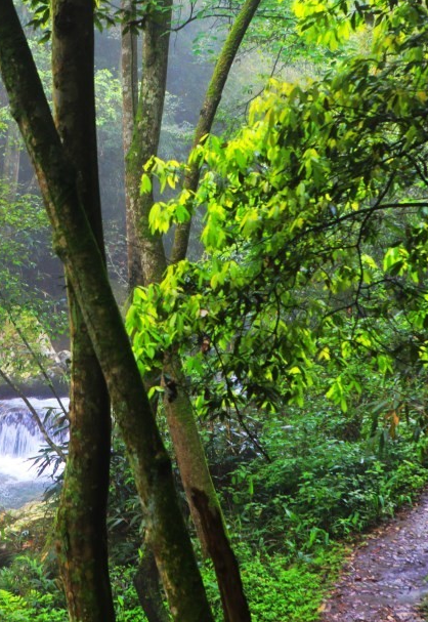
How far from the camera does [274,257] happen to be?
3232mm

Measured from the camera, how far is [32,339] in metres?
14.8

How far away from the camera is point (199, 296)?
3333mm

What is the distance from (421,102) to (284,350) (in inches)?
50.4

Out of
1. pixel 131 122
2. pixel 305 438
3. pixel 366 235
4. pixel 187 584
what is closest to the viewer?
pixel 187 584

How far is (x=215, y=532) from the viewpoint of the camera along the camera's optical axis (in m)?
3.99

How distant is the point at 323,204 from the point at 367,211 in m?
0.28

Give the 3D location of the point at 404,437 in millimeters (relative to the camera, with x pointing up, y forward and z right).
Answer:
(-1794, 10146, 2724)

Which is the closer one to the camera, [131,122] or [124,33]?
[124,33]

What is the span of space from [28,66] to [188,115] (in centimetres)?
2772

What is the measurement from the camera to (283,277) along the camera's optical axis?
3.21m

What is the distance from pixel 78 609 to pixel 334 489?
20.8 feet

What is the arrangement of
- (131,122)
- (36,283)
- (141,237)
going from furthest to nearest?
(36,283)
(131,122)
(141,237)

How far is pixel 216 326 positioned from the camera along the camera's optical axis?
3398mm

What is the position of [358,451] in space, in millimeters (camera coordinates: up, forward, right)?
(-1856, 9424, 1919)

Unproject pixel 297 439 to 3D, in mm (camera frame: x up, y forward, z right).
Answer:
(-1735, 9642, 1132)

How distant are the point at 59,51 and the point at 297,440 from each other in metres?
7.63

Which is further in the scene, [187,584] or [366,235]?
[366,235]

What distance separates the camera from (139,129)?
562cm

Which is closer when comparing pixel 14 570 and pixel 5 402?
pixel 14 570

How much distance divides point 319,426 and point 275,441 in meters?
1.07

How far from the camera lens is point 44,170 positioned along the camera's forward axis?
2.62m

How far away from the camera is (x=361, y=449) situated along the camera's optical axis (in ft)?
31.1
